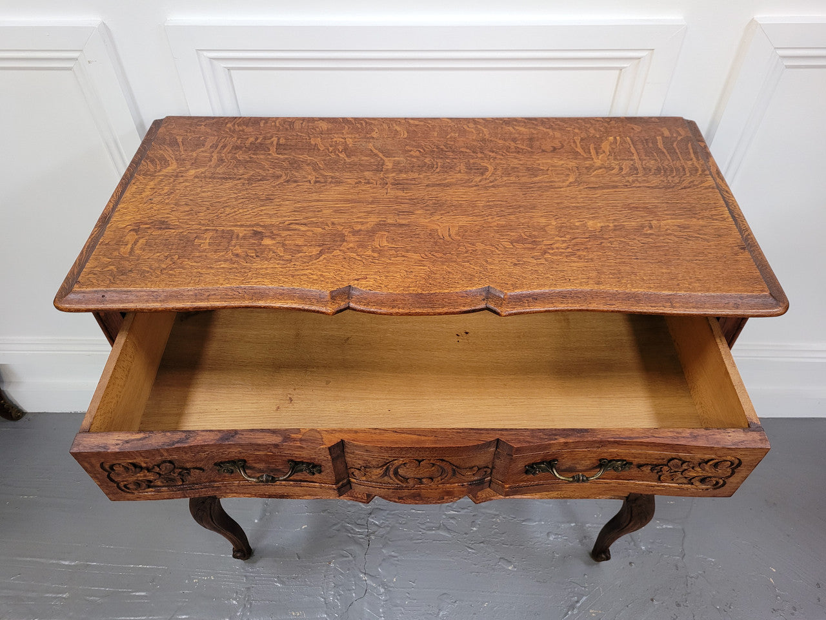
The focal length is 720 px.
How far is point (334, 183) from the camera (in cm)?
98.8
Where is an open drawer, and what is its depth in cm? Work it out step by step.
Location: (419, 408)
Opposite edges: (91, 408), (751, 408)
Apparent span = 751 - 91 = 660 px
True span ≈ 91.9 cm
Depth = focal length × true span / apparent span = 720 × 91.9 / 660 = 100.3 cm
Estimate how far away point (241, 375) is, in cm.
105.3
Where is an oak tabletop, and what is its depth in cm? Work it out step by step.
Location: (421, 221)
Opposite edges: (99, 221), (743, 221)
Apparent span = 743 - 99 = 644 px
True span ≈ 84.0 cm
Depth = focal length × true span / apparent span = 720 × 84.0 / 644 = 93.9 cm
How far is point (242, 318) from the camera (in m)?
1.138
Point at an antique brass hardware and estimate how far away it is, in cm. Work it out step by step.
Location: (577, 476)
Opposite edges: (524, 470), (630, 466)
Apparent span = √((630 - 524)² + (470 - 466)²) = 106 px
True span ≈ 13.2 cm
Depth = focal length × true span / apparent span = 720 × 13.2 / 106 = 89.7 cm
